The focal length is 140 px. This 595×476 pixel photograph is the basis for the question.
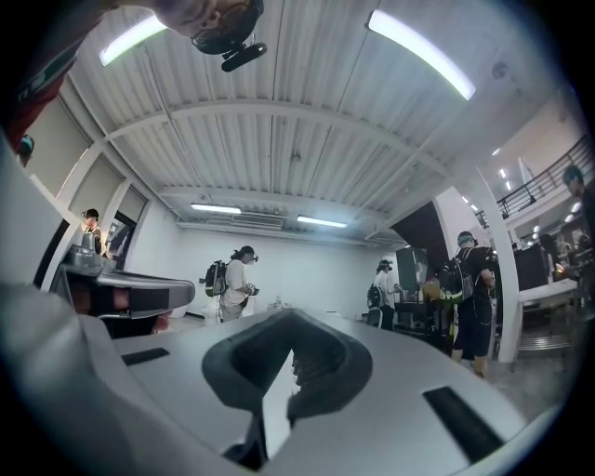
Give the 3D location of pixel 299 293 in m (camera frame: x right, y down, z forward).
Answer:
(0.113, 1.442, 3.628)

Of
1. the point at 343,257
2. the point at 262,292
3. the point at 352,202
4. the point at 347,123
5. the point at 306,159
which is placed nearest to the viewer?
the point at 347,123

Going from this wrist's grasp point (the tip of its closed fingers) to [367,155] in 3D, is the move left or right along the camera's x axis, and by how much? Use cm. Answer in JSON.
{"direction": "right", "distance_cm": 105.9}

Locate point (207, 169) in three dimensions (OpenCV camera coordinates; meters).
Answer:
(-1.570, -1.257, 2.111)

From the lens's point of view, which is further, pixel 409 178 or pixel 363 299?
pixel 363 299

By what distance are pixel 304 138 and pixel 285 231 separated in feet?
8.38

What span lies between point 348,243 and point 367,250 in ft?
3.29

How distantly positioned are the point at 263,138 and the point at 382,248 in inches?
191.69

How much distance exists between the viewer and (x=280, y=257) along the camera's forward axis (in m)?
3.88

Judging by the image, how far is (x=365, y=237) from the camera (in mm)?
4046

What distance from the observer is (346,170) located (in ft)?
6.73

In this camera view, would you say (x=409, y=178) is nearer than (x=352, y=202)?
Yes

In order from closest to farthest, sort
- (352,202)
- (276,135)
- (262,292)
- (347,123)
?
(347,123) < (276,135) < (352,202) < (262,292)

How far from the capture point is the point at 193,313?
2.96 metres

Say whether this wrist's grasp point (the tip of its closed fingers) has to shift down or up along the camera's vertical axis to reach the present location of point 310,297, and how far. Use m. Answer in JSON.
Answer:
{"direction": "down", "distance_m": 1.504}

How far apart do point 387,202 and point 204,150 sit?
356.7cm

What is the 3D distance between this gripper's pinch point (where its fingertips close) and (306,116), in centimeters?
170.7

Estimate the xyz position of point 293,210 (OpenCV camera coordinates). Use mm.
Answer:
(-56, -701, 3303)

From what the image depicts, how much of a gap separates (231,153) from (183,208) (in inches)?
100.06

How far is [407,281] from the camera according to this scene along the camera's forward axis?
244.8 centimetres

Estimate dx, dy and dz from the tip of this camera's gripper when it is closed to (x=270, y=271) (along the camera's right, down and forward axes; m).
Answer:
(-0.685, 0.793, 3.600)

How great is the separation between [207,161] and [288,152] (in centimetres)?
137.5

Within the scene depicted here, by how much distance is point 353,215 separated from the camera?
284.8 centimetres

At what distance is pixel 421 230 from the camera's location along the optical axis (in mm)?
2707

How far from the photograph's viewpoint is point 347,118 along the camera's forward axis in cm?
119.9

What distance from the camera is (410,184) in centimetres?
206.9

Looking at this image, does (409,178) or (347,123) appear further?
(409,178)
